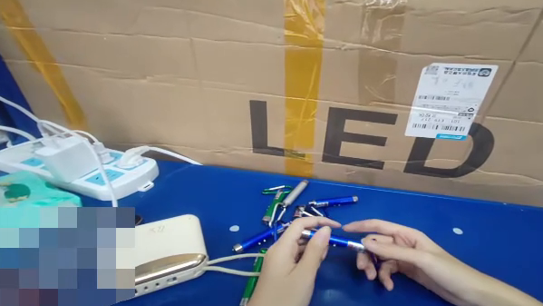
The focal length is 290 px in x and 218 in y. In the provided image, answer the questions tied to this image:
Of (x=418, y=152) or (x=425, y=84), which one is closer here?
(x=425, y=84)

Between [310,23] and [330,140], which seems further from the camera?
[330,140]

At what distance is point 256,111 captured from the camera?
1.334 ft

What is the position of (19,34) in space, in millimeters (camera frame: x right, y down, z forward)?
(-335, -212, 408)

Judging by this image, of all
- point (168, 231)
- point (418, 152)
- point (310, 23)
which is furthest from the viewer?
point (418, 152)

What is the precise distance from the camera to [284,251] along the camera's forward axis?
26.8 cm

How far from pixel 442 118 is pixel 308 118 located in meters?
0.174

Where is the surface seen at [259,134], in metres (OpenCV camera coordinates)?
(-0.017, -0.038, 0.438)

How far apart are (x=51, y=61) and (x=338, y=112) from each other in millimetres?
419

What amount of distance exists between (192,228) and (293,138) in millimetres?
196

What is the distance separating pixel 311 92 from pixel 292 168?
175 mm

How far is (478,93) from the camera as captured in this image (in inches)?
11.44

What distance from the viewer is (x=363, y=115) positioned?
360mm

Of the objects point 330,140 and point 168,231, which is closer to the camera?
point 168,231

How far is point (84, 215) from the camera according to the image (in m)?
0.362

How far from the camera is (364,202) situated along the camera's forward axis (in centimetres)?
40.1

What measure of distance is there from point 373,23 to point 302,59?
9.4 cm

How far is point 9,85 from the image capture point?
0.478 meters

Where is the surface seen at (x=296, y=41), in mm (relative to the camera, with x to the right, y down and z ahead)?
(28, -169, 309)

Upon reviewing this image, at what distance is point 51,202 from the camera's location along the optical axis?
15.05 inches

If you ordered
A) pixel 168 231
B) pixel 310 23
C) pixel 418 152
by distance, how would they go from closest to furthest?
pixel 310 23 < pixel 168 231 < pixel 418 152

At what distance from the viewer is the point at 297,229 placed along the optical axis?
288 mm

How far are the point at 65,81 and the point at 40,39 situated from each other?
0.258 feet
